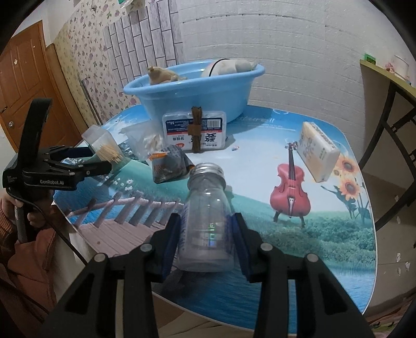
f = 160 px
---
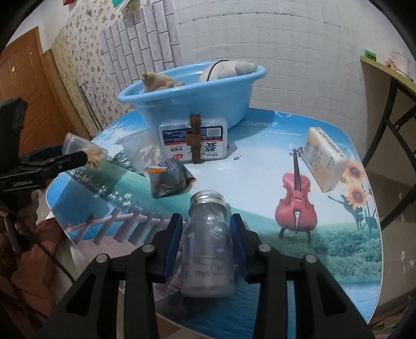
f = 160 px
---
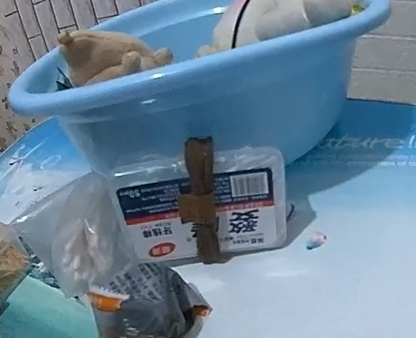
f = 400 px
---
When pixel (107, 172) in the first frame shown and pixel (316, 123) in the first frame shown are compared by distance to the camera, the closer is pixel (107, 172) in the first frame shown.
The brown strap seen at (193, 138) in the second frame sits 0.176 m from the camera.
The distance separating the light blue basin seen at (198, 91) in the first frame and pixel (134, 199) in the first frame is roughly 0.152 m.
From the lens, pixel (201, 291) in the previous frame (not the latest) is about 0.077 m away.
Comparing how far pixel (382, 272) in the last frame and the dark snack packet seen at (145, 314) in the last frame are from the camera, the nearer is the dark snack packet seen at (145, 314) in the last frame.
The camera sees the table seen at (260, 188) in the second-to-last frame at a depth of 0.165 m.
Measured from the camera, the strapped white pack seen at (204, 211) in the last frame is 0.172 m away.
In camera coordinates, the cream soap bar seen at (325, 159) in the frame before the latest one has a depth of 0.131 m.
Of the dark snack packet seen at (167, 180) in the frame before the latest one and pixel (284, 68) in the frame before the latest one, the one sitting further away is pixel (284, 68) in the frame before the latest one.
